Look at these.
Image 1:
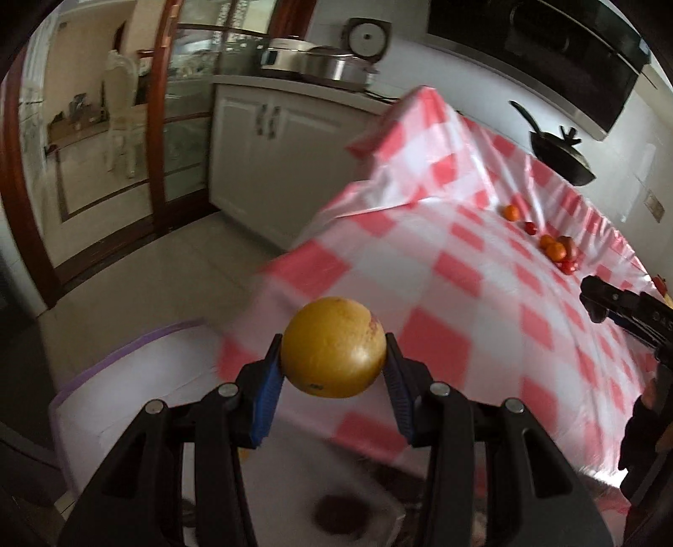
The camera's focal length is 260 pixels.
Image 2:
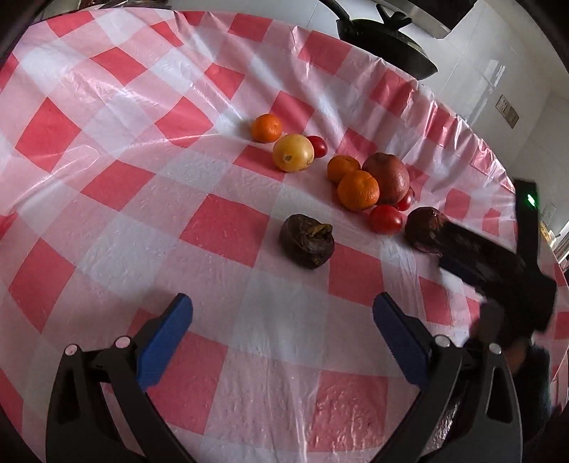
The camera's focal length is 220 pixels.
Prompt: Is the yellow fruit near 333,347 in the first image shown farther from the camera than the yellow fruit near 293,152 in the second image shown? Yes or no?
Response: No

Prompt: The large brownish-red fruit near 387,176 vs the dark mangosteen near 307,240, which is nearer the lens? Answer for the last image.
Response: The dark mangosteen

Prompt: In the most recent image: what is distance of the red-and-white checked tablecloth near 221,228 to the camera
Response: Roughly 158 millimetres

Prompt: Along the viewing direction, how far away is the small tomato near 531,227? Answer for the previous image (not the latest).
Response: Roughly 478 millimetres

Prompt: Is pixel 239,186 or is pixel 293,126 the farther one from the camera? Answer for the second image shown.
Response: Pixel 293,126

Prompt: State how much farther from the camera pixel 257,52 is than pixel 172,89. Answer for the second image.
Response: Roughly 42 millimetres

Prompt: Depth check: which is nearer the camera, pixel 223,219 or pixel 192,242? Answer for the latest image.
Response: Pixel 192,242

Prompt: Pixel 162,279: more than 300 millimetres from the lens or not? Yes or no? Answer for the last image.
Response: No

